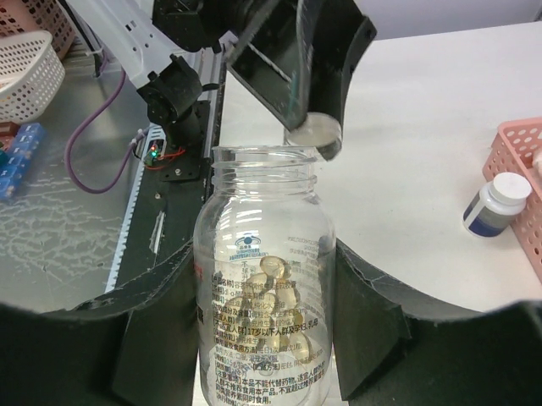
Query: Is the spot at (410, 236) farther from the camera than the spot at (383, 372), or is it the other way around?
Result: the spot at (410, 236)
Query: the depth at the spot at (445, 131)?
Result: 0.542 metres
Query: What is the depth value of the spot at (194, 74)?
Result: 0.499 metres
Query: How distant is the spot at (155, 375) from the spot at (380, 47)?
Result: 0.762 metres
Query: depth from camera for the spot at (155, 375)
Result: 0.077 metres
